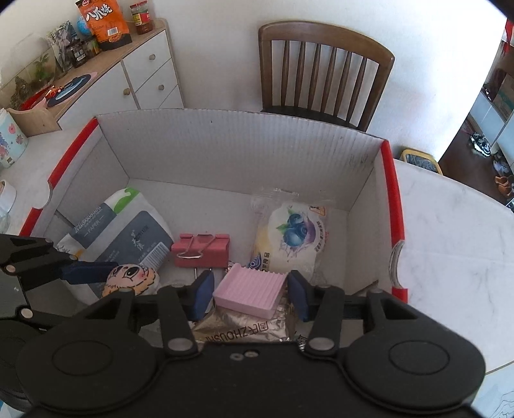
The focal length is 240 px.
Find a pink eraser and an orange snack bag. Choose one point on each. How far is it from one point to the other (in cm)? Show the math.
Pink eraser: at (247, 291), depth ≈ 14.1 cm
Orange snack bag: at (113, 35), depth ≈ 52.2 cm
Offset in the image plane ≈ 80.9 cm
Depth offset = 52.2 - 14.1 = 38.1 cm
Total distance = √(offset in the image plane² + depth offset²) = √(80.9² + 38.1²) = 89.4 cm
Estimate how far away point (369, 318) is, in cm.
7.2
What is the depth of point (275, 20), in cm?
61.3
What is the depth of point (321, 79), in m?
0.752
